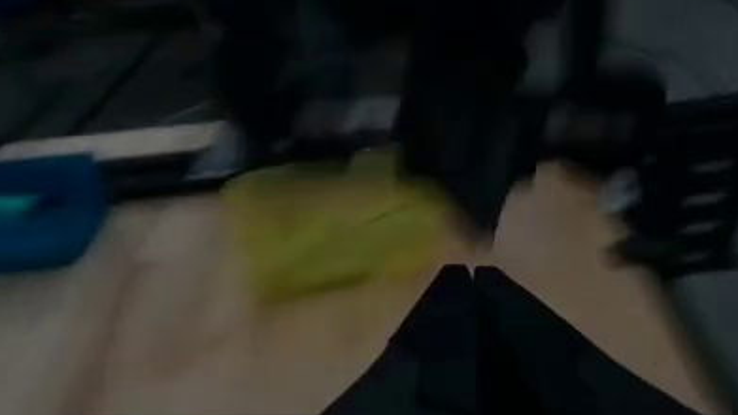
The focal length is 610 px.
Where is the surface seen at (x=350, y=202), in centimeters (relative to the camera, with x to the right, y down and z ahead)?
(-1.8, -0.5, 62.6)

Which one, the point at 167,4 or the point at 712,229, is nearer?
the point at 712,229

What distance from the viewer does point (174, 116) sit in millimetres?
2977

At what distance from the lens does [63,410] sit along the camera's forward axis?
0.493 meters

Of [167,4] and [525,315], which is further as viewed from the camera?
[167,4]

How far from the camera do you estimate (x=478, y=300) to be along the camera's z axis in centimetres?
9.0

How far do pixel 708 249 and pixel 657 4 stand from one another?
3.474 m

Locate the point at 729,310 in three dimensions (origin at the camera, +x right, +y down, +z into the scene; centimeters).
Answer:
(102.6, 29.4, 165.6)

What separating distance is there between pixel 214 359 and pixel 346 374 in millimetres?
114

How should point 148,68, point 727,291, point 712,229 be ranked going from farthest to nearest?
point 148,68
point 727,291
point 712,229

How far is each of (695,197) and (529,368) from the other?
2.399 ft

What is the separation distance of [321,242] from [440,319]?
46.4 centimetres

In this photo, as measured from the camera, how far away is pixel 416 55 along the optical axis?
300mm

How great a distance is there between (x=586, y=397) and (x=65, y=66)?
13.531 ft

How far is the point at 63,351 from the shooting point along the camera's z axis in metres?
0.548

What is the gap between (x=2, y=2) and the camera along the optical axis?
3032 millimetres

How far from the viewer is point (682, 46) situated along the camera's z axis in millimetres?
3084

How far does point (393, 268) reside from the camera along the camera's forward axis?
0.568 meters

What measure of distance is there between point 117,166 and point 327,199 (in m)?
0.313

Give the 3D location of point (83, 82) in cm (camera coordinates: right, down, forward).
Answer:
(-155.2, -68.9, 345.6)

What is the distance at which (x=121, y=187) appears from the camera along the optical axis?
2.435ft

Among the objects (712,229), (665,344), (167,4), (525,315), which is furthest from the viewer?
(167,4)

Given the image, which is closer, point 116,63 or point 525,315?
point 525,315
